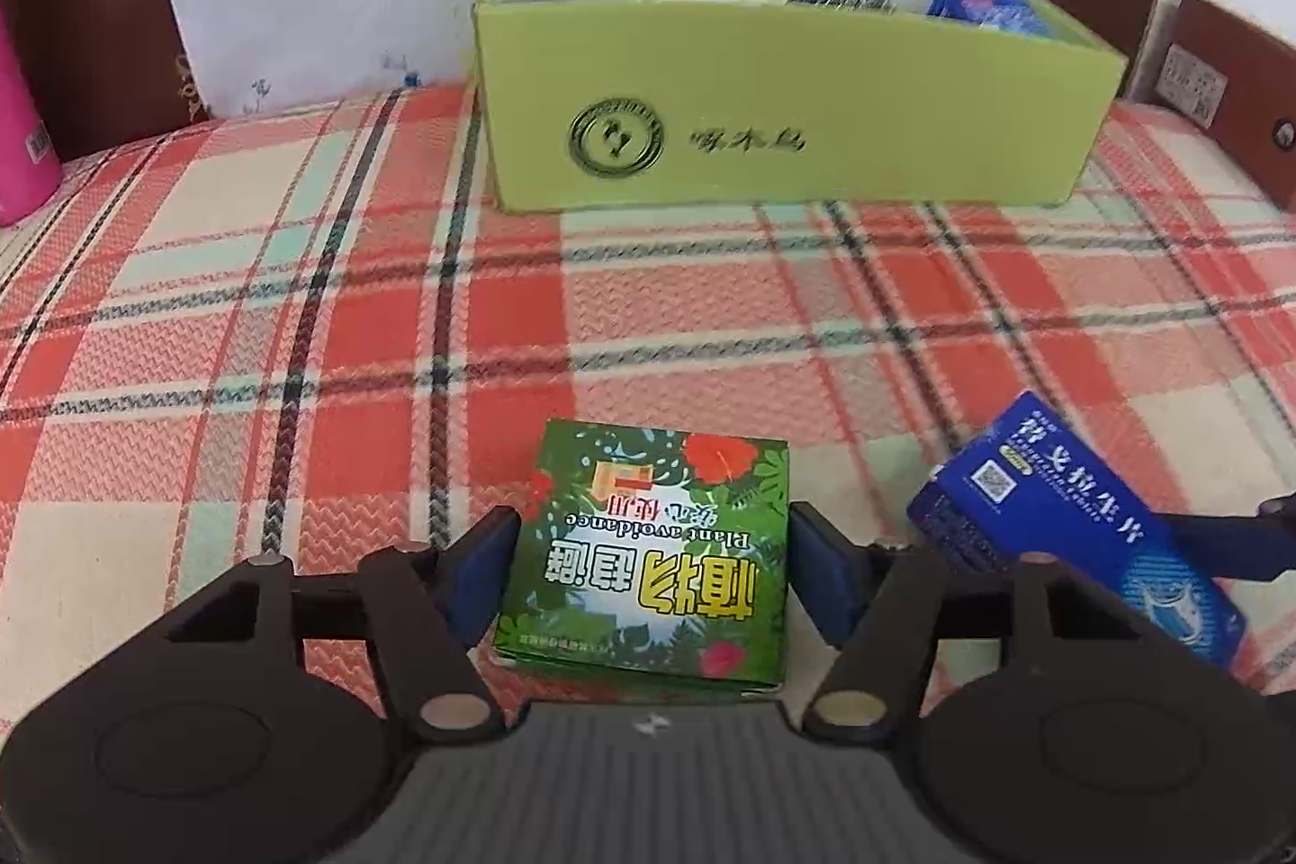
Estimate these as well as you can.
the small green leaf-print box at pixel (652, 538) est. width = 56 millimeters.
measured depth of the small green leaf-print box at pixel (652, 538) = 137 millimeters.
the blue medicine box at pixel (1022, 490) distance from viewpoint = 156 millimeters.
